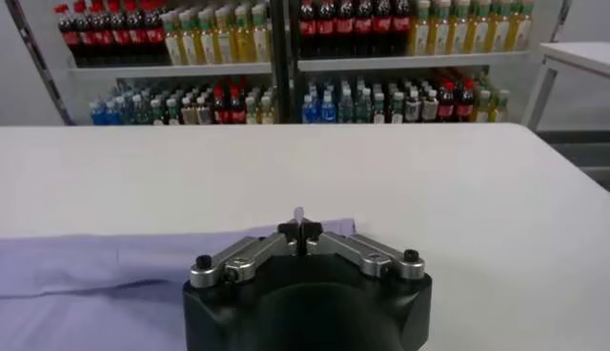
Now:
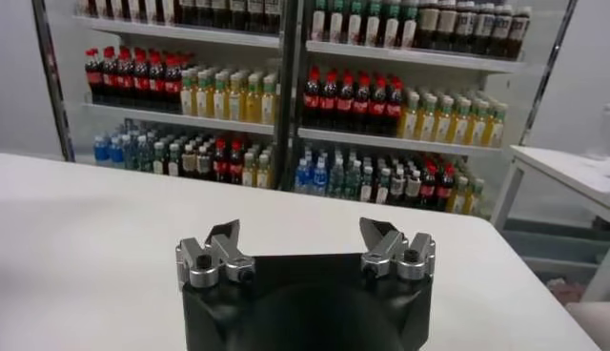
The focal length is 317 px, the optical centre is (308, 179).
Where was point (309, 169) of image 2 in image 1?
[315, 105]
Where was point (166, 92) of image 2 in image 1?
[150, 42]
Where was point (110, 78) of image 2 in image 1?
[87, 36]
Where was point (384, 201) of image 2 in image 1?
hidden
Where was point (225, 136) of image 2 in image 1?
[222, 83]
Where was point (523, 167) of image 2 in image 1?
[556, 66]
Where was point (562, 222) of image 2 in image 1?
[596, 128]
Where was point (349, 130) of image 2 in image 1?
[353, 55]
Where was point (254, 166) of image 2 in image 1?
[258, 110]
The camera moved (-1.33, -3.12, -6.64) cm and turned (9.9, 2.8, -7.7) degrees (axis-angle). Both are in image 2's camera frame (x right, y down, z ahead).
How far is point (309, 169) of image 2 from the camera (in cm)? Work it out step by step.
Match in image 1: (315, 105)
Lens distortion: small
Corrected for the turn = (315, 105) rotated by (-9.9, -2.8, 7.7) degrees = (306, 161)
Parallax in y = 161 - 169 = -8 px, too small to triangulate
Depth by eye ≈ 146.3 cm
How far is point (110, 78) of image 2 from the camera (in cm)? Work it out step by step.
Match in image 1: (87, 36)
Lens distortion: small
Corrected for the turn = (87, 36) rotated by (-9.9, -2.8, 7.7) degrees = (97, 66)
Parallax in x = 97 - 110 = -13 px
Pixels from centre = 97 - 308 = -211 px
Depth = (focal length × move right - pixels from centre × move ahead) / parallax = (317 × (-1.33) - (-211) × (-6.64)) / (-13) = (-421.61 - 1401.04) / (-13) = -1822.65 / (-13) = 140.2 cm
